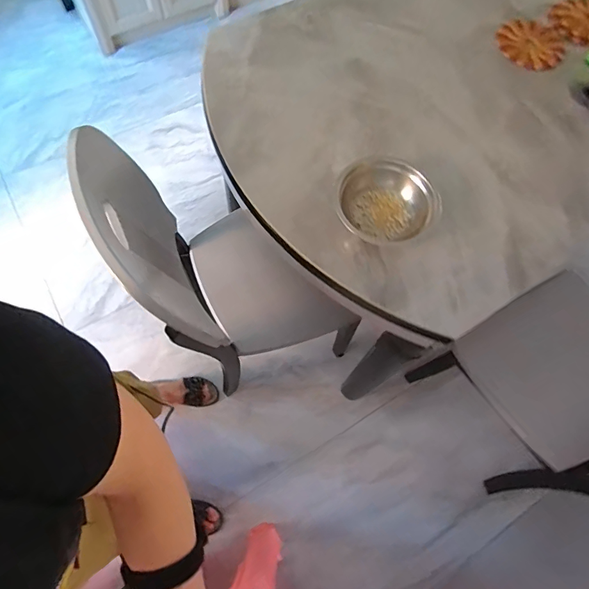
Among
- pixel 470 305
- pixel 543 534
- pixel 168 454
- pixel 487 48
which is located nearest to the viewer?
pixel 168 454

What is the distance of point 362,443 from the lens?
4.256ft

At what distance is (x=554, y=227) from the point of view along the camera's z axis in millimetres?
780

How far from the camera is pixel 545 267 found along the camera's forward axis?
735mm

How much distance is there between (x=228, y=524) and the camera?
1191mm

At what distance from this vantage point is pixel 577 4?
1002mm

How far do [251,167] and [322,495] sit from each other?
0.99 metres

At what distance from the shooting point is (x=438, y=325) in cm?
67.7

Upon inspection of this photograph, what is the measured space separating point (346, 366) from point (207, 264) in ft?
1.93

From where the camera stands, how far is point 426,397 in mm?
1320

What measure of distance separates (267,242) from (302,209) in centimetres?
31.9

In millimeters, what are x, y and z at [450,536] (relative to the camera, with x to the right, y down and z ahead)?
(457, 708, 1199)

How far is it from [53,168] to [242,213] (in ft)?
3.25

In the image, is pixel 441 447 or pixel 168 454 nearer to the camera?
pixel 168 454

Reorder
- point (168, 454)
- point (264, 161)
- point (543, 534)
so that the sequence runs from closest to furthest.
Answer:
point (168, 454) < point (264, 161) < point (543, 534)

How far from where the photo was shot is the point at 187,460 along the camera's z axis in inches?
49.02

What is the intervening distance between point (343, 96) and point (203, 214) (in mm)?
859

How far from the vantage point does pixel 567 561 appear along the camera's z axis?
106.5cm

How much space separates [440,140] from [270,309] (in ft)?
1.77

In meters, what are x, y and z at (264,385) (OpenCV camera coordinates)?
(-0.098, 0.300, 1.347)

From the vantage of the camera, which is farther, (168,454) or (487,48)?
(487,48)

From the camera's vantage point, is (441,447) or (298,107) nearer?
(298,107)

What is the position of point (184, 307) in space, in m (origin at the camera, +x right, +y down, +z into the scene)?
(-0.216, 0.026, 0.803)
